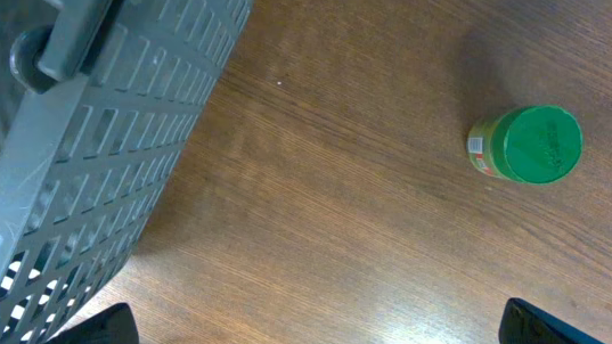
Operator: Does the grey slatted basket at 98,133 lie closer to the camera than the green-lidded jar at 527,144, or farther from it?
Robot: Closer.
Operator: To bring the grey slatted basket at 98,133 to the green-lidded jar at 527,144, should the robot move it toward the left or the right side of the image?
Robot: Right.
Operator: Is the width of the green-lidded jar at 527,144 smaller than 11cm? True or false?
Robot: True.
